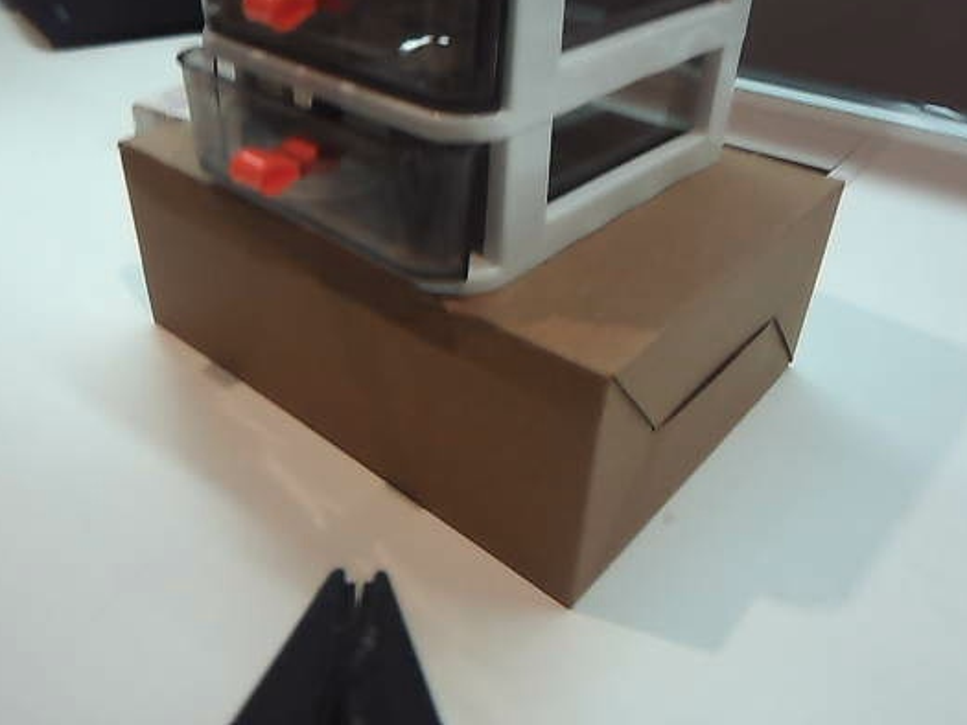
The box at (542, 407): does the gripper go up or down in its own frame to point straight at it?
Down
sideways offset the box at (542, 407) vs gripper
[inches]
1.4 in right
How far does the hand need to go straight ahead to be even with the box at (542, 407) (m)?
Approximately 0.119 m
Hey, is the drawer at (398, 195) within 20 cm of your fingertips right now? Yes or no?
Yes
